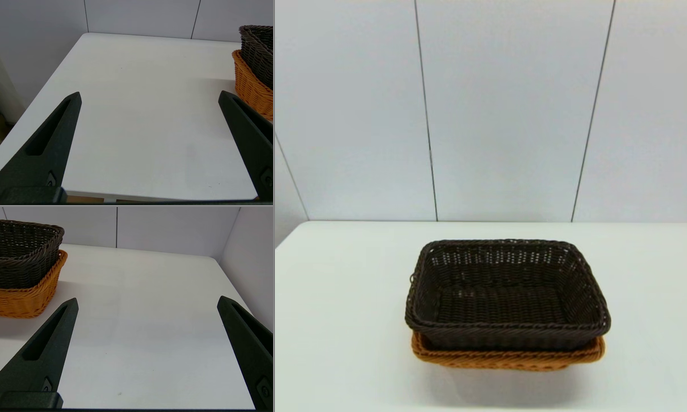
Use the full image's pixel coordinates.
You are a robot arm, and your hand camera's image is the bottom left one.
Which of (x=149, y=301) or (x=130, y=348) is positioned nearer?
(x=130, y=348)

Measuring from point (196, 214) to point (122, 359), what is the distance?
0.530m

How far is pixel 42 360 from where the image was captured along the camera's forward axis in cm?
7.4

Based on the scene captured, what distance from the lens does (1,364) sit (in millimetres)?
277

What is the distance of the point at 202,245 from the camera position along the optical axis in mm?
656

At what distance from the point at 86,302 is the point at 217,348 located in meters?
0.286

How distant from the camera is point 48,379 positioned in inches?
3.10

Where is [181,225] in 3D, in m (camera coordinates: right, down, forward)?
(0.149, -0.279, 0.618)

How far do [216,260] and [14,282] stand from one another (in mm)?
649

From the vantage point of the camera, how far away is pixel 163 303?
1.429 feet

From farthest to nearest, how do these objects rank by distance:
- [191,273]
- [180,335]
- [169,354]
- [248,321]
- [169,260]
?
[169,260] > [191,273] > [180,335] > [169,354] > [248,321]

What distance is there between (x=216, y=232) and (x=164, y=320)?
42.5cm

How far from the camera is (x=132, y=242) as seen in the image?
0.662m

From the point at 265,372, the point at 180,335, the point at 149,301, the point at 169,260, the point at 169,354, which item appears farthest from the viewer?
the point at 169,260

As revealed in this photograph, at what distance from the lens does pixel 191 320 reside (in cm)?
39.4

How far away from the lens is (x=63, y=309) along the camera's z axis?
4.31 inches

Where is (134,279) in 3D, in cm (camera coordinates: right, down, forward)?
(-0.6, -8.4, 51.4)

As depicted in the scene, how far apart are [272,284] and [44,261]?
0.495m

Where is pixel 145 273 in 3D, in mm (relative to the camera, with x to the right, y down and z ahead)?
(27, -108, 549)

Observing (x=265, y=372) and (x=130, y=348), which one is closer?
(x=265, y=372)

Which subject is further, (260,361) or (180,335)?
(180,335)

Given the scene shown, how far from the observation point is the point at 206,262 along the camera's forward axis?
63.9 cm
